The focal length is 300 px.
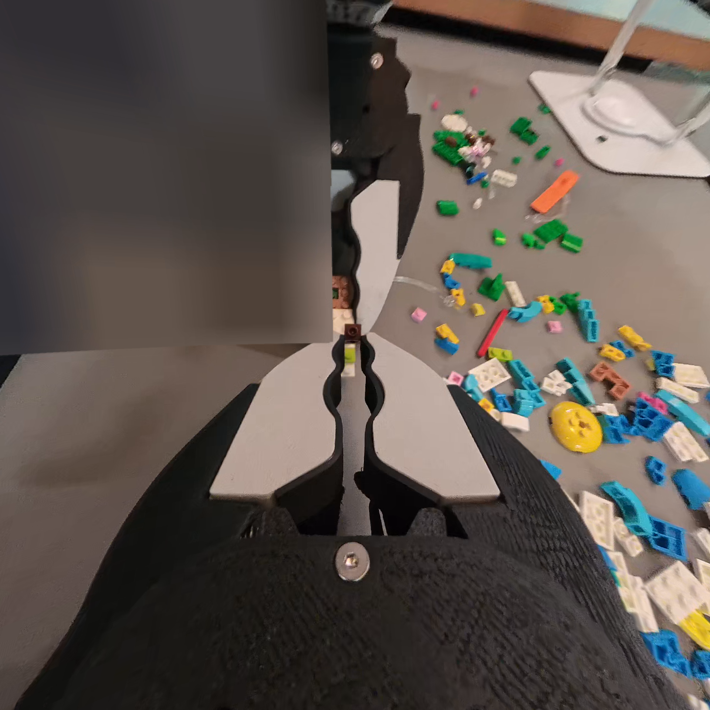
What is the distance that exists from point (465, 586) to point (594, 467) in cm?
18.3

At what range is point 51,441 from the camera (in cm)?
15.0

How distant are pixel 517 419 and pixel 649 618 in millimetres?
103

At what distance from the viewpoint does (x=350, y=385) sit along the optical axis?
0.598 feet

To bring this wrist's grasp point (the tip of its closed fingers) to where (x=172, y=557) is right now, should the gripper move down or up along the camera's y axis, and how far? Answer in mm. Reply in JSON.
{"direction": "down", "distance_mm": 46}

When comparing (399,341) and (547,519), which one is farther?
(399,341)

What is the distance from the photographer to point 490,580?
1.85 inches

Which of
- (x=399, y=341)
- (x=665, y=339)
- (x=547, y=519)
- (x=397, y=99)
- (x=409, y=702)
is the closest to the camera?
(x=409, y=702)

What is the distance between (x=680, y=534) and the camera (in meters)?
0.16

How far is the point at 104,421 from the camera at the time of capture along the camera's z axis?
157 mm

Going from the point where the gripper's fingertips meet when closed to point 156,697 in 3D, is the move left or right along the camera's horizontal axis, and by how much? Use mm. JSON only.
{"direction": "left", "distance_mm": 25}

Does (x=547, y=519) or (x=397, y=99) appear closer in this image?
(x=547, y=519)

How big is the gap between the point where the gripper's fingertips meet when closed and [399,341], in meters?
0.07

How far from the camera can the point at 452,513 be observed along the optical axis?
2.39 inches

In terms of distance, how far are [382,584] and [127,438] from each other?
164 mm

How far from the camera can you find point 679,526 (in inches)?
6.56

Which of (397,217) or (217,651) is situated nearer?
(217,651)

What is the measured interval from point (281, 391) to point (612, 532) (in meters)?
0.19

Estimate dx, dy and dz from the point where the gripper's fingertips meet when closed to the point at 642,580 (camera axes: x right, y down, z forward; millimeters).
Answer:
(147, 126, 10)

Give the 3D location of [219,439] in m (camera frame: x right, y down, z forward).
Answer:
(-0.034, 0.021, 0.075)

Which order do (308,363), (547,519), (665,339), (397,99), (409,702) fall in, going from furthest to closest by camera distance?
(665,339) > (397,99) > (308,363) > (547,519) > (409,702)

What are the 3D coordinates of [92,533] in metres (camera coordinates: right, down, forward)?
(-0.119, 0.081, 0.135)

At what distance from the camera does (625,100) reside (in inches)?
15.96

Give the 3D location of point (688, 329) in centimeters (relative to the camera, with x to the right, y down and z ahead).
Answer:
(26.4, -2.0, 23.6)

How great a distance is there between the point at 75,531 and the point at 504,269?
12.22 inches

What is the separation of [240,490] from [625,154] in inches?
20.16

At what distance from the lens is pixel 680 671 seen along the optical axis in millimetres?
134
